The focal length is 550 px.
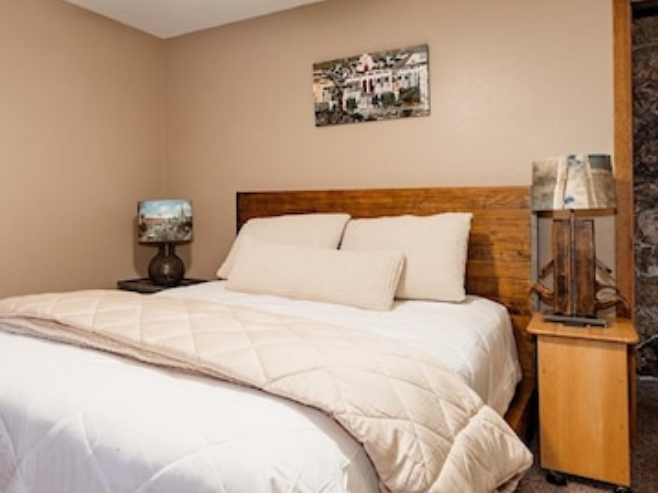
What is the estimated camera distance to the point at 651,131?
12.0 ft

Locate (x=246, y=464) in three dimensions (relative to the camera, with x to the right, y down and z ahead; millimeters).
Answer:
(-160, 403, 1049)

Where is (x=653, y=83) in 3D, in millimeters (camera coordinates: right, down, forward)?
(2005, -1042, 3636)

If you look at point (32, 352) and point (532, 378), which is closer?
point (32, 352)

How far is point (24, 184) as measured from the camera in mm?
3017

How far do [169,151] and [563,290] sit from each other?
2850mm

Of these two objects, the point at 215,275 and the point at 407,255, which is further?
the point at 215,275

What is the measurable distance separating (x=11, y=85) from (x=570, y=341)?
3107mm

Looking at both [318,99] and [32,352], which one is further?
[318,99]

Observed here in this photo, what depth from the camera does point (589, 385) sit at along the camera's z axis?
2.28 metres

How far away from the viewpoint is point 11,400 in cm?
134

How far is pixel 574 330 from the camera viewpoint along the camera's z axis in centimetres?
232

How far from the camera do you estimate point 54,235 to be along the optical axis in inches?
127

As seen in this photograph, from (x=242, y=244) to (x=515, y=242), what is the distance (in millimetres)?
1414

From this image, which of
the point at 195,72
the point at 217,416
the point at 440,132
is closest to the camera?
the point at 217,416

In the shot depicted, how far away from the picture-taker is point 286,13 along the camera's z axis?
352cm

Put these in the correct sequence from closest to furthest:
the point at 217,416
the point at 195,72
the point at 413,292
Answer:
the point at 217,416, the point at 413,292, the point at 195,72

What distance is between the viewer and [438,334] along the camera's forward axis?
2093mm

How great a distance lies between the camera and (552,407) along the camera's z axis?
7.68ft

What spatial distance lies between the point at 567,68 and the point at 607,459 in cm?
180

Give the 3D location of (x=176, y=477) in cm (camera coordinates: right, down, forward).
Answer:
(-30, 44, 107)

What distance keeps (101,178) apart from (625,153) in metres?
3.04

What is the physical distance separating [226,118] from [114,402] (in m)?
2.87
